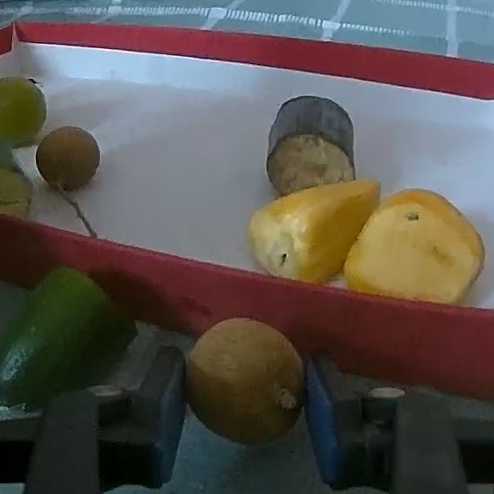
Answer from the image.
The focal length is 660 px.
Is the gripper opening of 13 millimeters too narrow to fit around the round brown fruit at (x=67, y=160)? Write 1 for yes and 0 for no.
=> 1
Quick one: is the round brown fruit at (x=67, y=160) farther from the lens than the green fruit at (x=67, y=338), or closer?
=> farther
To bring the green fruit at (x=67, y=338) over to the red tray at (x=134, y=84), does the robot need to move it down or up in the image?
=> up
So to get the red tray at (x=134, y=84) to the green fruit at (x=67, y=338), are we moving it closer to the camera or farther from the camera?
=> closer
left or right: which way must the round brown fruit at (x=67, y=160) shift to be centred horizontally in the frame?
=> right
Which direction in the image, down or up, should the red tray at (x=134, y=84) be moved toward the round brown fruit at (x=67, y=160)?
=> down
